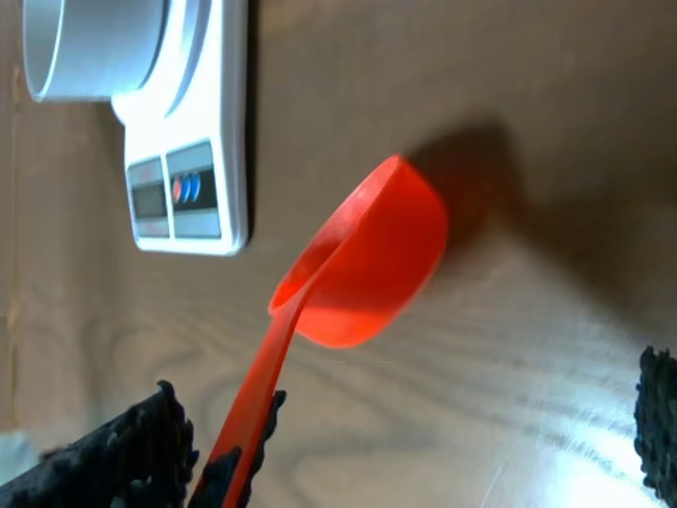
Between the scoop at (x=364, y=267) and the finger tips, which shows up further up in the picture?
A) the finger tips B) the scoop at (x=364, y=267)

B) the scoop at (x=364, y=267)

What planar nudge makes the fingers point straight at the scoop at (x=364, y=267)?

Left 9 millimeters, up 13 millimeters

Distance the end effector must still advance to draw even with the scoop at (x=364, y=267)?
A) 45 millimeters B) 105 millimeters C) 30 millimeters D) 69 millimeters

A) 45 millimeters

